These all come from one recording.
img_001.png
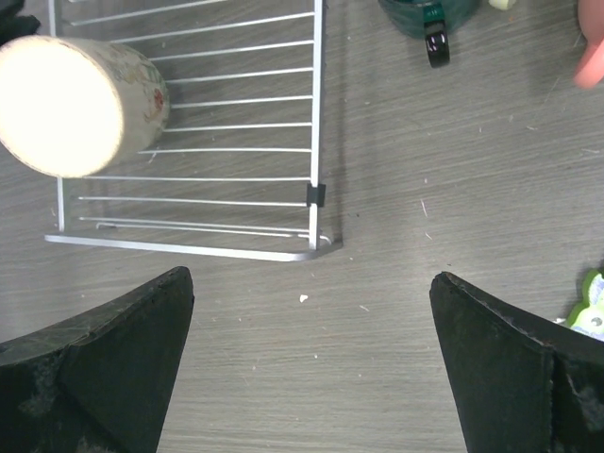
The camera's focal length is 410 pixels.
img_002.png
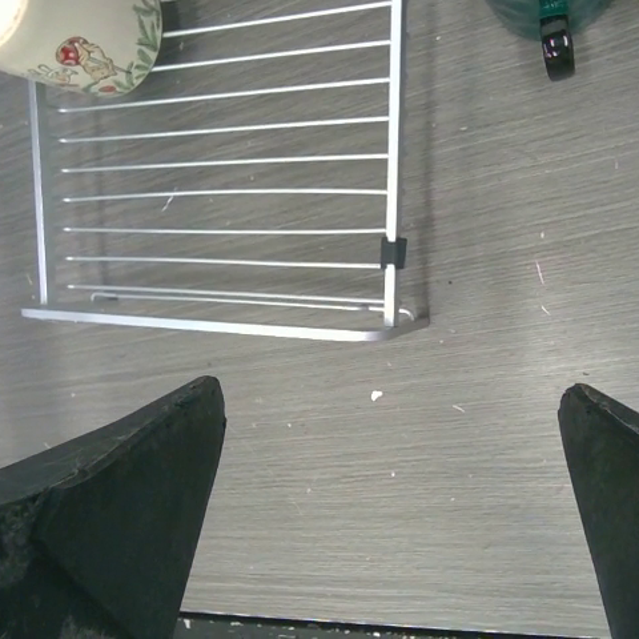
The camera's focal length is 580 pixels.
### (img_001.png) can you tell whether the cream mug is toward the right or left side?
left

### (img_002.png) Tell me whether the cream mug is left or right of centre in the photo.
left

